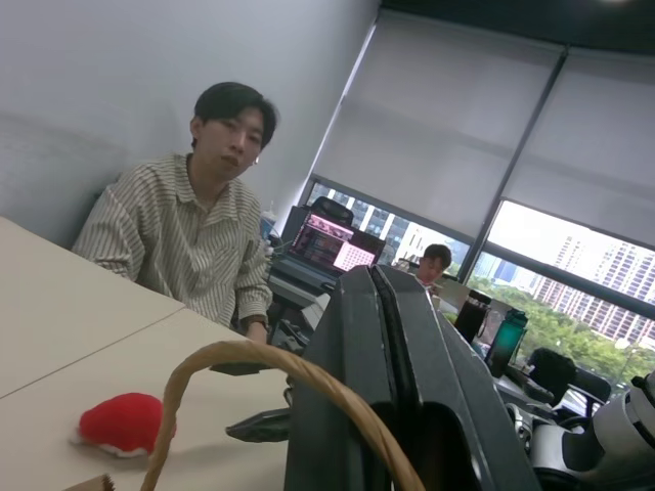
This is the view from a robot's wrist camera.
Input: Pick the farther one: the spot at pixel (x=481, y=364) or the spot at pixel (x=615, y=418).
Output: spot at pixel (x=615, y=418)
Input: Depth reading at the spot at pixel (x=189, y=154)? (Unit: meters) Digits only.
Output: 1.004
Input: Quick one: depth of the spot at pixel (x=123, y=409)? (Unit: meters) Digits only.
Output: 0.331
Input: Based on this photo, what's the distance between the spot at pixel (x=189, y=154) and the spot at pixel (x=530, y=445)? (Unit: meters) Digits only.
Output: 0.923
